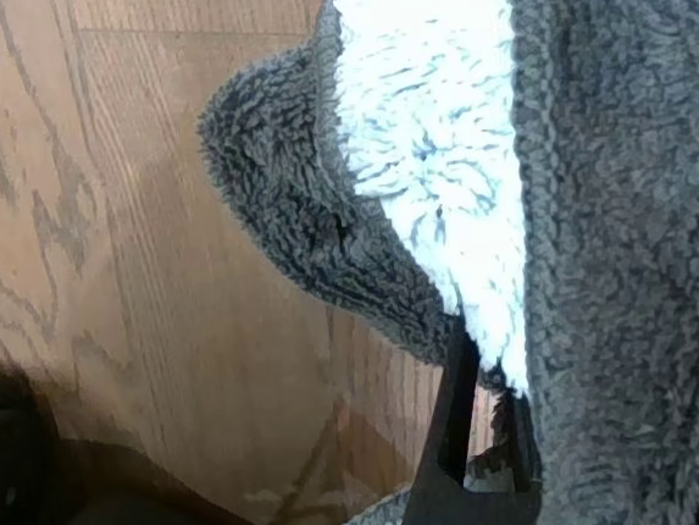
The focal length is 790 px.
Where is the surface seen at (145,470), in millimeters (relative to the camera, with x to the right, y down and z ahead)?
(-136, 144, 572)

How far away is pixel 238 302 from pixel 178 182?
3.18 inches

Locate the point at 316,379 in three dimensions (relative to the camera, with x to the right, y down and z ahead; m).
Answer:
(-0.018, 0.076, 0.518)

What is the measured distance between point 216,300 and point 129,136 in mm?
110

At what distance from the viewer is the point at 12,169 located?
50.2 centimetres

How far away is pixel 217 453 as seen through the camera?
555 millimetres

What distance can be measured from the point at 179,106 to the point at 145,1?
0.187ft

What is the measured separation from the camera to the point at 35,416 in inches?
22.06

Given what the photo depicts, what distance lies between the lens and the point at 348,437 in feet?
1.737

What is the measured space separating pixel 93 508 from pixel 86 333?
10.9 centimetres

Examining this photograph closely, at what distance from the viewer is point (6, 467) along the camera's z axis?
524 mm

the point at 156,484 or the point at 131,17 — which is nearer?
the point at 131,17

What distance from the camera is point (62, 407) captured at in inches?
22.24

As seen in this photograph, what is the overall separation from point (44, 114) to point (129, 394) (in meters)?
0.186

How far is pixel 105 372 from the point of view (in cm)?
54.8

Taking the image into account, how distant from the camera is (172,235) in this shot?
1.639ft

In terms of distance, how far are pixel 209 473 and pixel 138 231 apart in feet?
0.580

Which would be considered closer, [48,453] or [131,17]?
[131,17]

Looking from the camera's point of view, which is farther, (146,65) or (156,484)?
(156,484)

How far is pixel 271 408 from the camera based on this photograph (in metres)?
0.533

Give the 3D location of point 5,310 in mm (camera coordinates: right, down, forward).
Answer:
(-213, 31, 543)
